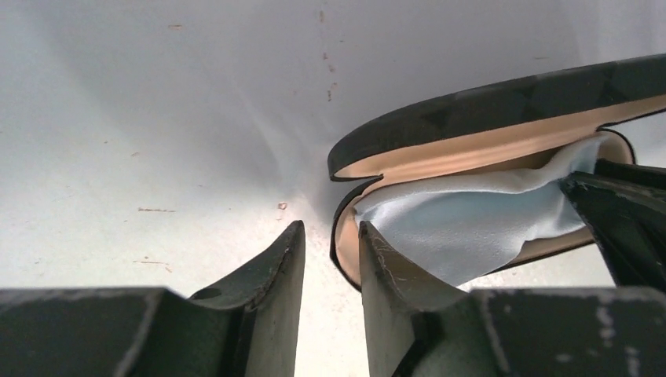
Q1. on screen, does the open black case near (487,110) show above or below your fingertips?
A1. above

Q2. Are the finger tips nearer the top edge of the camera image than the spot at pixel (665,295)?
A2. yes

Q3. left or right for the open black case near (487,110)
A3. right

